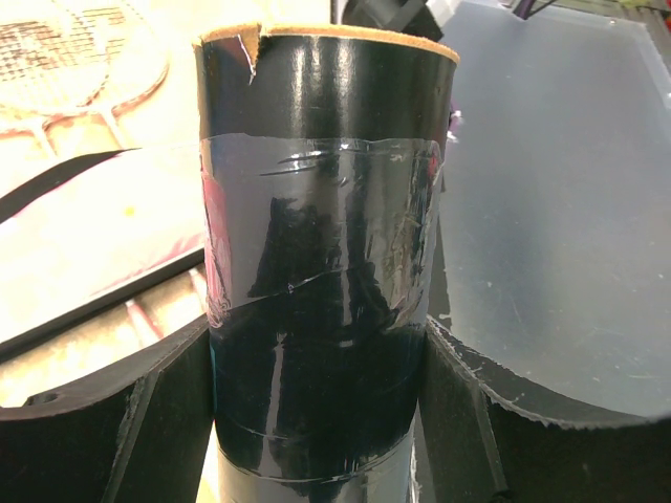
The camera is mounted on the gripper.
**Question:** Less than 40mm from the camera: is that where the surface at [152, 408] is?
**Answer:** No

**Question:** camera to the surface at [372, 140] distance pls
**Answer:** Around 83mm.

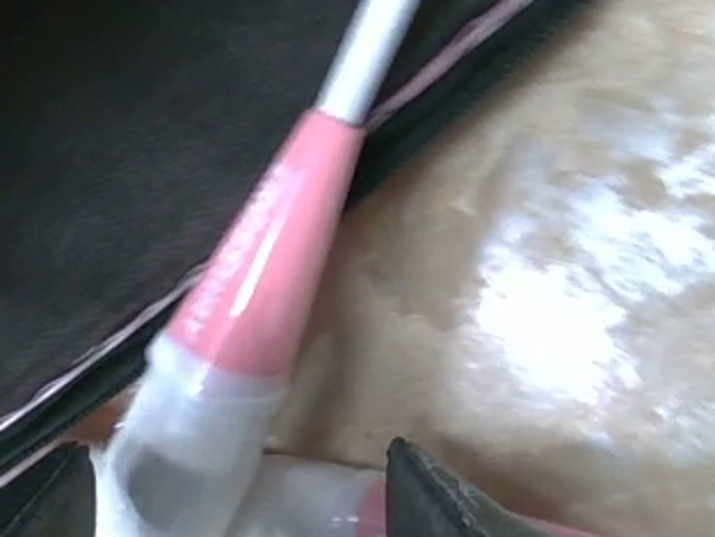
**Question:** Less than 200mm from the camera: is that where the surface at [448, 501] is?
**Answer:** Yes

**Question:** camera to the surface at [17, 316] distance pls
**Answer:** Around 189mm.

